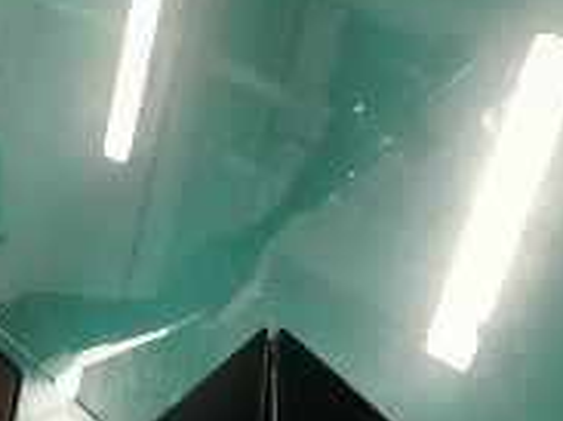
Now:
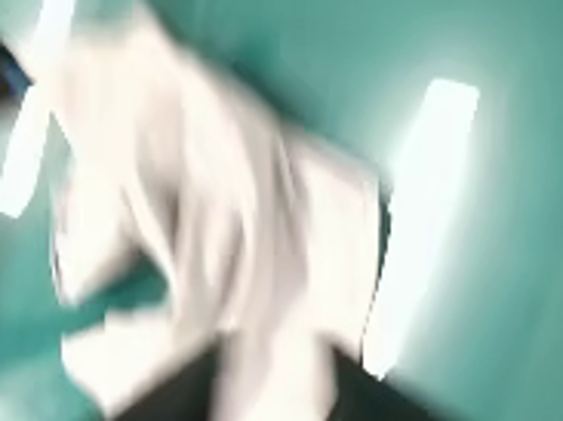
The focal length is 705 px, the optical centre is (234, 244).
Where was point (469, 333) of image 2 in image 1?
[531, 350]
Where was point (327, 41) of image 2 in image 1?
[378, 4]
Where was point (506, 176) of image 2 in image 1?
out of view
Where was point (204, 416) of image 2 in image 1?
on the gripper
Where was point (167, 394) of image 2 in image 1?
on the gripper
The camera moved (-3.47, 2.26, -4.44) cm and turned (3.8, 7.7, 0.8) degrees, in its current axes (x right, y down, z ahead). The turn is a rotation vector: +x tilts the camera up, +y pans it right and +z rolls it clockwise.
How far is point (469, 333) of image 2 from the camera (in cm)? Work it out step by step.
Same point in image 1: (531, 350)
Lens distortion: small
Corrected for the turn = (531, 350) rotated by (-3.8, -7.7, -0.8) degrees = (429, 389)
Shift in y = 389 - 333 = 56 px
Pixels from centre = 389 - 244 = 145 px
Depth = (focal length * move down - pixels from centre * move ahead) / shift = (705 * 2.26 - 145 * (-4.44)) / 56 = (1593.3 - (-643.8)) / 56 = 2237.1 / 56 = 39.9 cm
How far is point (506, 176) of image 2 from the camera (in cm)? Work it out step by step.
Same point in image 1: out of view, so can't triangulate
Depth by eye: about 38.3 cm
